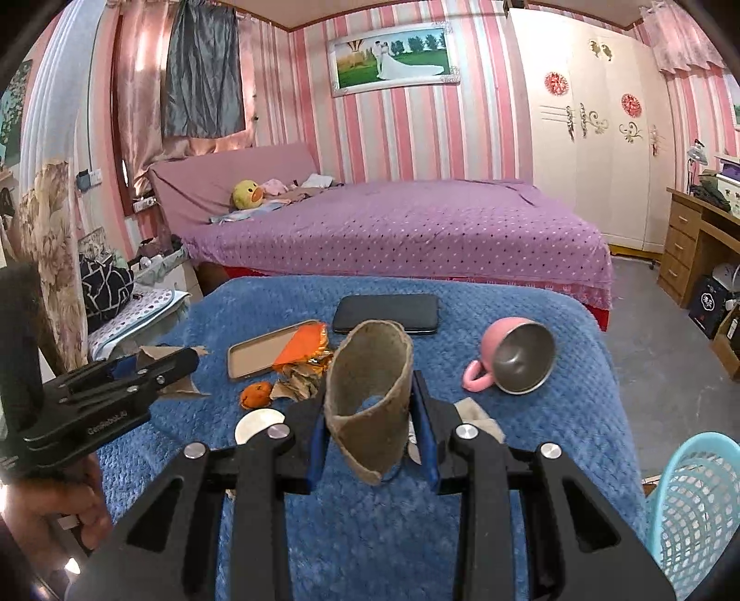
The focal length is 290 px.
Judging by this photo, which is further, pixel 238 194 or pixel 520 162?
pixel 520 162

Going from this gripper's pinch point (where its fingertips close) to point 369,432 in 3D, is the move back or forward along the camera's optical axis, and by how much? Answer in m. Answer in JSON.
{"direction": "back", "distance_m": 0.037}

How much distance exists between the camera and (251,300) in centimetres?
52.0

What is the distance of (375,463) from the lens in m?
0.100

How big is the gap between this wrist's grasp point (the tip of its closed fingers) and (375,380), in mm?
5

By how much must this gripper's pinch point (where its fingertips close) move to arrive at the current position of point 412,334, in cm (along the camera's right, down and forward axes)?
(5.6, 0.6, 25.8)

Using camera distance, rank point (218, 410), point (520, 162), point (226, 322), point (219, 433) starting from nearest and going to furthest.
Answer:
point (219, 433) → point (218, 410) → point (226, 322) → point (520, 162)

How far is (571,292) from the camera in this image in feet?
2.818

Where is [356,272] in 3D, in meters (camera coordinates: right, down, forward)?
(-0.058, -0.125, 1.120)

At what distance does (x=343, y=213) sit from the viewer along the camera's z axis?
130.4 cm

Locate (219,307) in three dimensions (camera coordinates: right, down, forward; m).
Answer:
(-0.298, 0.007, 0.507)

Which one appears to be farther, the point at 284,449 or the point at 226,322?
the point at 226,322

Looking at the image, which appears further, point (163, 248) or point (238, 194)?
point (238, 194)

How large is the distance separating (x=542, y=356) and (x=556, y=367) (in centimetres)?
4.0

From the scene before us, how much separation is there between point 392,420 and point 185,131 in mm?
2090

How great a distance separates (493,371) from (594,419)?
13.0 centimetres

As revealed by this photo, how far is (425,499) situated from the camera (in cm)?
19.0

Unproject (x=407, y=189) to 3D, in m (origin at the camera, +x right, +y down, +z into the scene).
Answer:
(0.251, -0.794, 1.862)

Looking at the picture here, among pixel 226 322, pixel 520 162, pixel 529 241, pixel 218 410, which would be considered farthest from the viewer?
pixel 520 162

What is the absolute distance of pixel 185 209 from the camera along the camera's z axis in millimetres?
1460

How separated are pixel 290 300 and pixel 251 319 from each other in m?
0.079

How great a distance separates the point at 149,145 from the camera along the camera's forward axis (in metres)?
1.128

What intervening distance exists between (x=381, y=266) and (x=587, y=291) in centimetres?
79.9

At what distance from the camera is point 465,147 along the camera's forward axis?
2.369 meters

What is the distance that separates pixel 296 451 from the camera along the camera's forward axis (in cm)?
7.3

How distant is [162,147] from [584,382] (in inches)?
84.20

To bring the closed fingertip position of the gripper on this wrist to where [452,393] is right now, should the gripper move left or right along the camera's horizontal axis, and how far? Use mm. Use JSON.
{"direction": "right", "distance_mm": 86}
